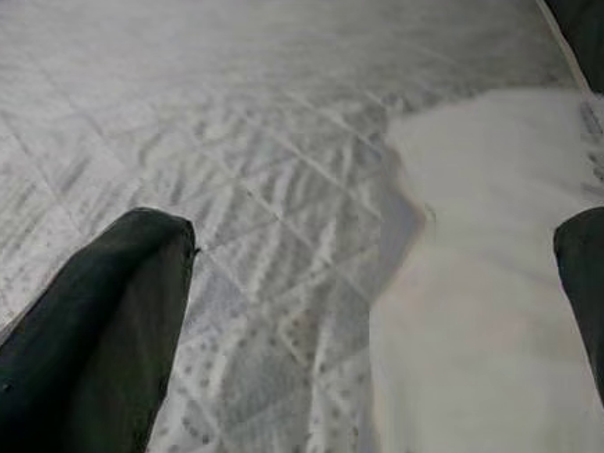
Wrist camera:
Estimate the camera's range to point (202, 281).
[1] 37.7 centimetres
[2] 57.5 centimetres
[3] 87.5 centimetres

[2] 57.5 centimetres

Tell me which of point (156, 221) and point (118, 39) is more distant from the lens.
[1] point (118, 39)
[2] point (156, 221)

[1] point (118, 39)

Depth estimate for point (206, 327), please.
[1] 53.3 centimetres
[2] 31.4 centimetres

[1] 53.3 centimetres

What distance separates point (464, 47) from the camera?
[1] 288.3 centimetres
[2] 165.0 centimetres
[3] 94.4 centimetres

[3] 94.4 centimetres

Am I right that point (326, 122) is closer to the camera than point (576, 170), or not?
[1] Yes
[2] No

[2] No

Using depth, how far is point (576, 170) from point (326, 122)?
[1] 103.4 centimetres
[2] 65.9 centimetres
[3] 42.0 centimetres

[3] 42.0 centimetres

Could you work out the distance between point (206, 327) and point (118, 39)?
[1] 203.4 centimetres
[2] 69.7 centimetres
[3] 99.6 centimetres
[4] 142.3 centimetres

[2] 69.7 centimetres

